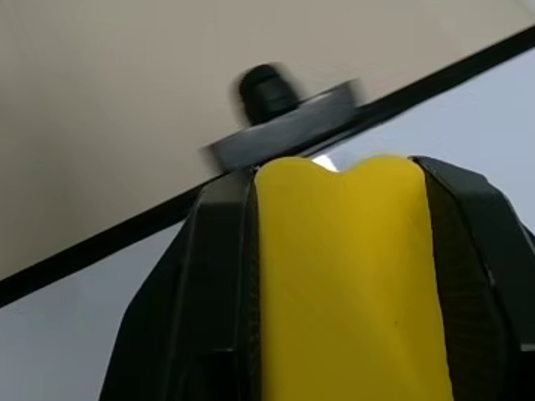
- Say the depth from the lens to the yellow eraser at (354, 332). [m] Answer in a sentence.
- The depth is 0.08m.
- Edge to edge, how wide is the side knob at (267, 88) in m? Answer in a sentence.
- It's about 0.01m across.
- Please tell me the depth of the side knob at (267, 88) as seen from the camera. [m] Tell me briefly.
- 0.13m, roughly.
